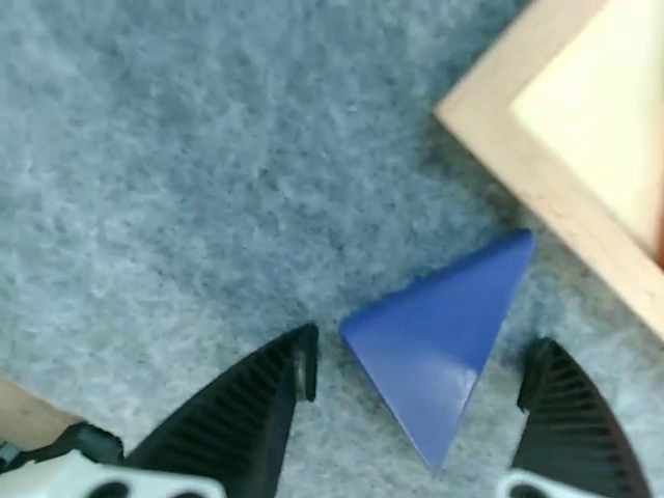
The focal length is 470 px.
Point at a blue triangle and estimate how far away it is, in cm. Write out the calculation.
Pixel: (420, 341)
Endpoints: (373, 304), (487, 353)
Size in pixels = √((487 - 373)² + (353 - 304)²) = 124 px
Real size ≈ 2.8 cm
Distance from the camera = focal length · real size / size in pixels = 470 · 2.8 / 124 = 10.6 cm
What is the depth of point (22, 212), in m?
0.107
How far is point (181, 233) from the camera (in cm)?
10.9
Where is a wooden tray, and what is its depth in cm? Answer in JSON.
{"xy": [558, 109], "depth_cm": 9.5}
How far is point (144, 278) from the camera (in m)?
0.112
